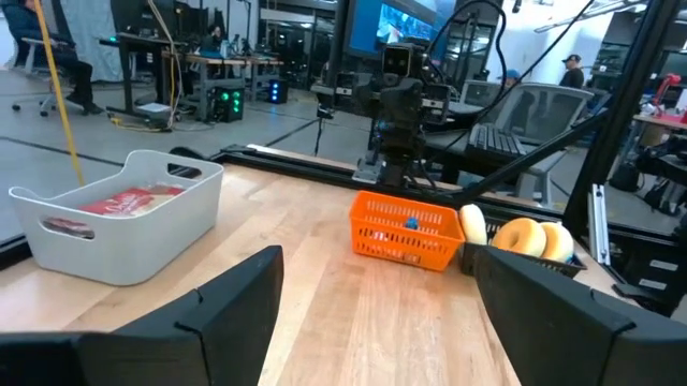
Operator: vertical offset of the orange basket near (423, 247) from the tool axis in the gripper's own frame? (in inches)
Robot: down: 6.4in
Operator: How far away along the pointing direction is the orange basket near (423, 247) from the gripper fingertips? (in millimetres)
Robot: about 308mm
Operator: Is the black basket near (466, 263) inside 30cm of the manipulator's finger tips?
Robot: nope
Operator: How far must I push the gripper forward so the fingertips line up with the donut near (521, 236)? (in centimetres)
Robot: about 33.2cm
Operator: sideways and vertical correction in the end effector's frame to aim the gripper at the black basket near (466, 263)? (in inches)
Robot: right: 5.9in and down: 7.4in
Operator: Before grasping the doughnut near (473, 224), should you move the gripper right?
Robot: yep
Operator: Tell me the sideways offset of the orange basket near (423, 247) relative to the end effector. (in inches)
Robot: right: 3.5in
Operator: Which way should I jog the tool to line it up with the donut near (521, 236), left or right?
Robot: right
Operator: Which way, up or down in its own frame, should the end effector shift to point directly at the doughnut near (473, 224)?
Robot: down
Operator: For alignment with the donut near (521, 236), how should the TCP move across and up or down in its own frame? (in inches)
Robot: right: 9.0in and down: 6.2in
